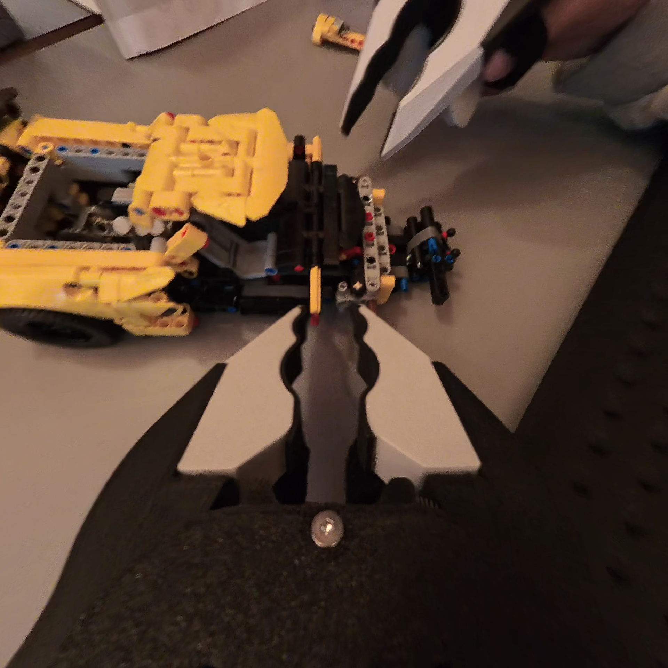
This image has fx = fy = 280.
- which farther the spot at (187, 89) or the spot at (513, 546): The spot at (187, 89)
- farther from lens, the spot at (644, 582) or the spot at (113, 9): The spot at (113, 9)
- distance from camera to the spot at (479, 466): 6.4cm
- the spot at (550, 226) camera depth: 21.1cm
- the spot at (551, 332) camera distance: 17.9cm
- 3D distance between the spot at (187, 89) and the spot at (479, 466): 34.9cm
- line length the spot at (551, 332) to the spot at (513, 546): 17.2cm
